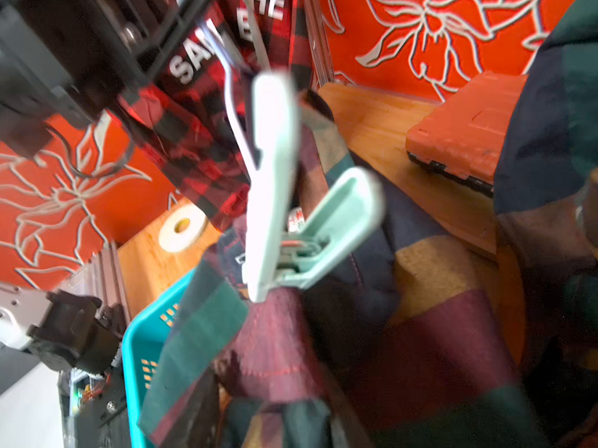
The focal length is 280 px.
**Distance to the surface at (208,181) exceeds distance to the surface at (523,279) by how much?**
0.196 meters

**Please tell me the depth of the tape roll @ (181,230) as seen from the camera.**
0.610 meters

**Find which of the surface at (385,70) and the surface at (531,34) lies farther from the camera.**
the surface at (385,70)

